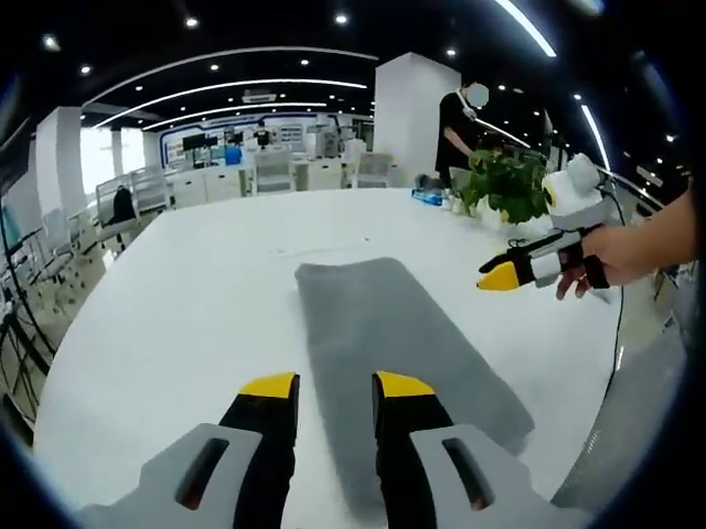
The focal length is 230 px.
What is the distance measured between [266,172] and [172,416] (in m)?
2.81

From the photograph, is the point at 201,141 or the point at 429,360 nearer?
the point at 429,360

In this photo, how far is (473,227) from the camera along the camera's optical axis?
2.372ft

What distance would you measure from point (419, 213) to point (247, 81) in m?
5.53

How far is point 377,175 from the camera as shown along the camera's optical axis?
2.84 metres

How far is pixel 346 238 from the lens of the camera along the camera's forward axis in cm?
55.9

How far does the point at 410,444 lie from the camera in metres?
0.06

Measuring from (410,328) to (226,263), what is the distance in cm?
36.4

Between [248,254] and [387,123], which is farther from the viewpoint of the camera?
[387,123]

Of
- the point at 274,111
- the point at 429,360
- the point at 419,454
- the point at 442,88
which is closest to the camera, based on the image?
the point at 419,454

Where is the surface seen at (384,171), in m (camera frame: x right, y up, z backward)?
(0.501, 1.274, -2.839)

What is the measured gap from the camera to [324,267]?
434 millimetres

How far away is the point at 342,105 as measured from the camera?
203.08 inches

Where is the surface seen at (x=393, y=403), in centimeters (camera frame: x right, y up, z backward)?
(1.9, -5.4, -8.1)

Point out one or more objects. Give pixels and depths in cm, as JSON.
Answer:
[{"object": "grey towel", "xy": [392, 337], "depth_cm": 28.7}, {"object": "white table", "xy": [188, 298], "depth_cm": 32.3}, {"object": "potted plant", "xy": [510, 187], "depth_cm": 59.4}, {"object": "person", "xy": [461, 127], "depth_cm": 142.5}]

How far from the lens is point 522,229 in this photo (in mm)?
781

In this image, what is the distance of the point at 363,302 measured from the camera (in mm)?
349

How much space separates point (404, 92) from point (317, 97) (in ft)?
10.93
